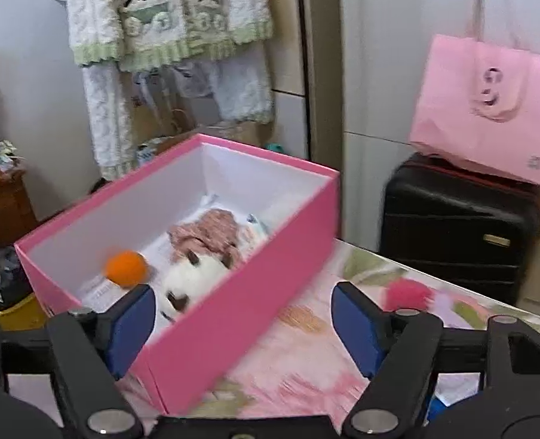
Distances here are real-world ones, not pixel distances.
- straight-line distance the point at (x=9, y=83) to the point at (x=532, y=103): 154 centimetres
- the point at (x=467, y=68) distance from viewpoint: 82 centimetres
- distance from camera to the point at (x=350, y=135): 116 centimetres
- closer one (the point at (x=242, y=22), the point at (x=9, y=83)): The point at (x=242, y=22)
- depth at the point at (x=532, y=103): 74 centimetres
